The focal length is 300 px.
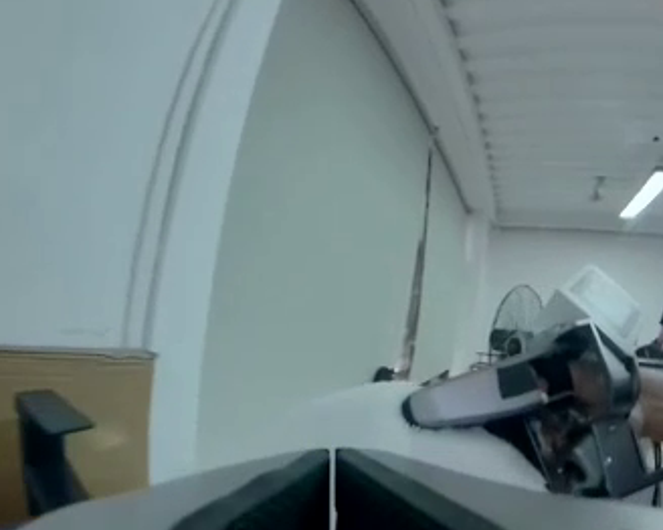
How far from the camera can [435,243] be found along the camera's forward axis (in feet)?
7.999

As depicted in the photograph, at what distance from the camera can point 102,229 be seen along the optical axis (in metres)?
0.350

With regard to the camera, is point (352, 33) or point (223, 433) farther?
point (352, 33)

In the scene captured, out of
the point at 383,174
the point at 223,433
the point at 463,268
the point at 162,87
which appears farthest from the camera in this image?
the point at 463,268

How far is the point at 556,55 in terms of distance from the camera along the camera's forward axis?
155.4cm

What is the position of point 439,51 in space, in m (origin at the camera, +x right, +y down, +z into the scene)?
(0.640, -1.302, 1.614)

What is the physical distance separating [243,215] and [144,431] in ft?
1.836

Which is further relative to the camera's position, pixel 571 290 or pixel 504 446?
pixel 571 290

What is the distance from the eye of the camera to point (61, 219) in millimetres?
305

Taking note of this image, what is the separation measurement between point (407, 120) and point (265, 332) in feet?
5.358

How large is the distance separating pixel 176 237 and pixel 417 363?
2174 millimetres

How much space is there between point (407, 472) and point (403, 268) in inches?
70.81

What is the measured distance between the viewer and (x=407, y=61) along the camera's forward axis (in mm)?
1651

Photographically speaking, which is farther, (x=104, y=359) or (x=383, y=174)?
(x=383, y=174)

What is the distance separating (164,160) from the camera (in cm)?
41.8

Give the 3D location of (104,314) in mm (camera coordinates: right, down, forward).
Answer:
(-304, 60, 348)

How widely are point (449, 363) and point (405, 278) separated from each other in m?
1.926

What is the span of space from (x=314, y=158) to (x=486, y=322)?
3.463 m

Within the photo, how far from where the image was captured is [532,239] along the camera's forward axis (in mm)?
3770

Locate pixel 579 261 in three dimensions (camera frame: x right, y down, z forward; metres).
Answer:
(3.315, -0.118, 3.434)

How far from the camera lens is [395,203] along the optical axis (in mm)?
1675

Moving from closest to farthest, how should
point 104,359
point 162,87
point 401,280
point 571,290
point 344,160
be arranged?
point 571,290, point 104,359, point 162,87, point 344,160, point 401,280

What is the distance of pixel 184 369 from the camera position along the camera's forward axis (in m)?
0.423
